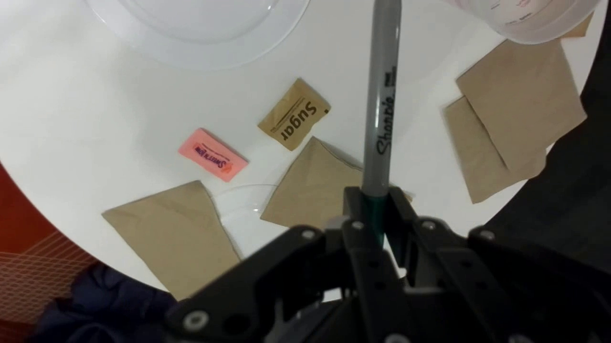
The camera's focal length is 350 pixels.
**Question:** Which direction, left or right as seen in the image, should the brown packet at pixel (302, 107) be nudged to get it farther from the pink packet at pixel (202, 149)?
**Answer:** right

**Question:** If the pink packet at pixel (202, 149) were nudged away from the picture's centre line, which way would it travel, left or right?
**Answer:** left

